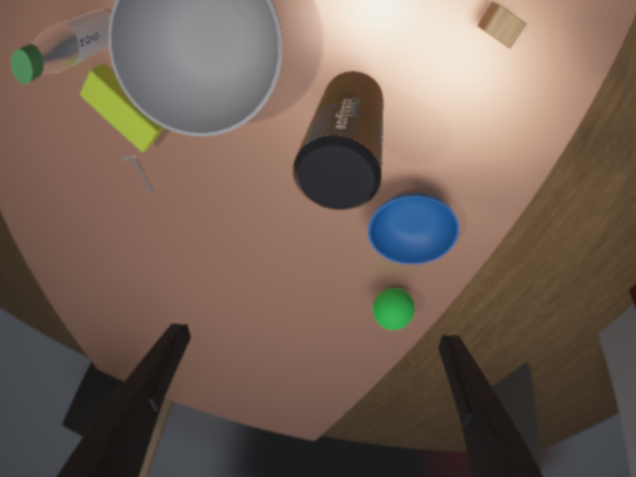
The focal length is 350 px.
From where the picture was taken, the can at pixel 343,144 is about 18.6 centimetres away.
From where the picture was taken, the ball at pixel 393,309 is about 42.8 centimetres away.
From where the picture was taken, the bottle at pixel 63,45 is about 19.9 centimetres away.
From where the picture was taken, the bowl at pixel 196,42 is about 27.4 centimetres away.
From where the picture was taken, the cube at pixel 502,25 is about 20.3 centimetres away.
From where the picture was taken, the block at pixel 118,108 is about 30.9 centimetres away.
